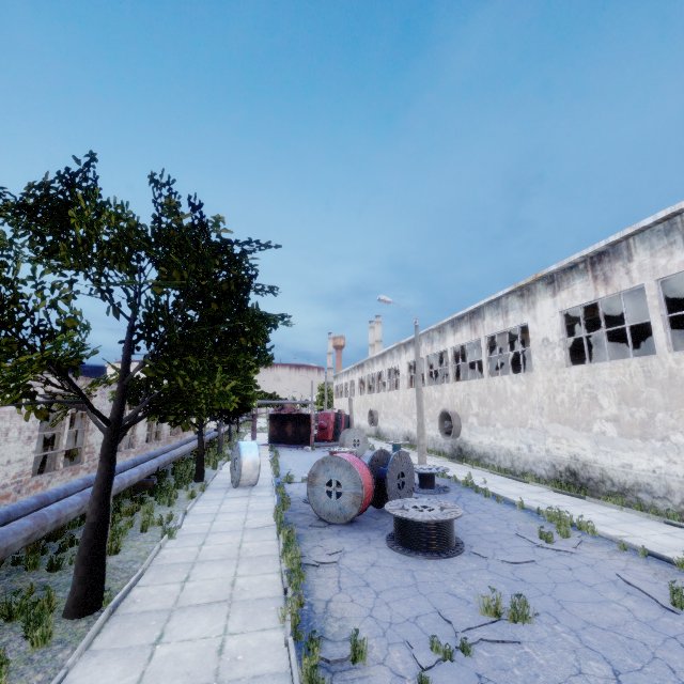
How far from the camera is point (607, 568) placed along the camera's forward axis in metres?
7.83

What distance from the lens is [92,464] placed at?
16422 millimetres

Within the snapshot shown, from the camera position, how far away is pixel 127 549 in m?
8.88

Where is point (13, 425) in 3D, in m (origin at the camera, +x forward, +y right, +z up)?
(11.16, -10.73, -2.74)

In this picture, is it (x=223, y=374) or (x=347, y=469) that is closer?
(x=223, y=374)

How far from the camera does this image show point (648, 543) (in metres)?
9.25

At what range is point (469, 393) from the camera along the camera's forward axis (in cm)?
2272

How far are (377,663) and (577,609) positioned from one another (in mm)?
3992

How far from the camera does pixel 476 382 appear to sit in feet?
72.4

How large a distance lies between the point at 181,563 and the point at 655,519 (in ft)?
46.9

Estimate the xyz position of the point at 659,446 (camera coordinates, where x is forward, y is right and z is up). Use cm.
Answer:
(1168, 1086, -356)

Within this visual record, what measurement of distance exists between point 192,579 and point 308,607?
9.11 feet

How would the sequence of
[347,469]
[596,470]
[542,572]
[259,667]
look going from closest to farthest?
[259,667]
[542,572]
[347,469]
[596,470]

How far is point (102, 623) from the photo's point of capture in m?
5.71

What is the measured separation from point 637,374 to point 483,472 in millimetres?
9677

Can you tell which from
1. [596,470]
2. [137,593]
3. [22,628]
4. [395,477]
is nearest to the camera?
[22,628]

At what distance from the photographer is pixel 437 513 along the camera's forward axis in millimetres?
8984

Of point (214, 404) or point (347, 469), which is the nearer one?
point (214, 404)

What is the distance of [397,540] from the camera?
9.09 meters

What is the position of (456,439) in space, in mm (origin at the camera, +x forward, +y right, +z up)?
(24016, 8068, -6867)

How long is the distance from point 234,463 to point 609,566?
14038mm

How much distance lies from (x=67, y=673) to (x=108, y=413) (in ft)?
51.7

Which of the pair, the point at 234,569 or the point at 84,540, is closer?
the point at 84,540
